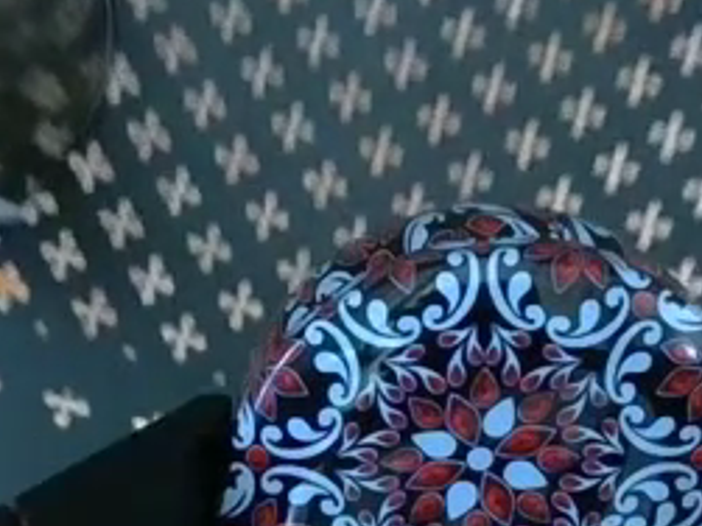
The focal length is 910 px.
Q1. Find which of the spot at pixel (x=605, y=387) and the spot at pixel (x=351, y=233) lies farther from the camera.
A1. Comparing the spot at pixel (x=605, y=387) with the spot at pixel (x=351, y=233), the object at greater depth is the spot at pixel (x=351, y=233).

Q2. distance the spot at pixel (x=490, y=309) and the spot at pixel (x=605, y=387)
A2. The estimated distance from the spot at pixel (x=605, y=387) to the spot at pixel (x=490, y=309) is 1.4 centimetres.

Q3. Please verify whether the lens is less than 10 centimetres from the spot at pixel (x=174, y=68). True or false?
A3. false

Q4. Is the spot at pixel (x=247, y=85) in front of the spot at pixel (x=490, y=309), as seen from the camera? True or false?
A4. false

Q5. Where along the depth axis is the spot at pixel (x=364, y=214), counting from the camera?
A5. The distance from the camera to the spot at pixel (x=364, y=214) is 15.7 centimetres.

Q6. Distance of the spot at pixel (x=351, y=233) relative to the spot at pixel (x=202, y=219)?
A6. Straight-line distance, the spot at pixel (x=202, y=219) to the spot at pixel (x=351, y=233): 2.6 centimetres.

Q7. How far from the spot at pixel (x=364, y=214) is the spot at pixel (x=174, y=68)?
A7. Measured point to point, the spot at pixel (x=174, y=68) and the spot at pixel (x=364, y=214) are 4.2 centimetres apart.

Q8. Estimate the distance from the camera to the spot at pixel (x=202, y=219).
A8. The spot at pixel (x=202, y=219) has a depth from the camera of 15.9 centimetres.

